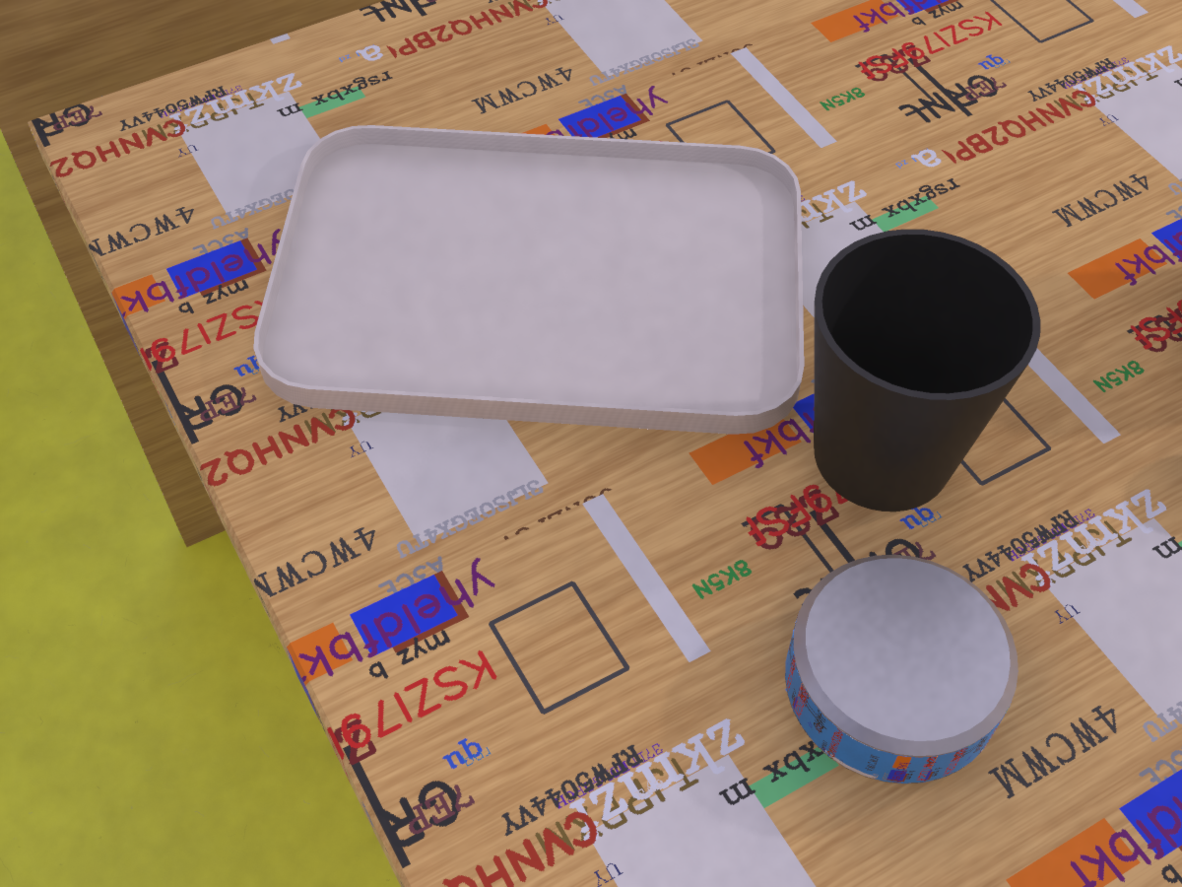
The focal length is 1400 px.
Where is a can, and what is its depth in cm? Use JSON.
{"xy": [900, 668], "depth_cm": 52.3}
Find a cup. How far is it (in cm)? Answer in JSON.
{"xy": [916, 341], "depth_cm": 60.6}
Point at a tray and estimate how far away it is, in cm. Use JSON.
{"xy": [539, 281], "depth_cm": 67.6}
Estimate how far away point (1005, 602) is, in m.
0.579
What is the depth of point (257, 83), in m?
0.762
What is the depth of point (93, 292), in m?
1.156
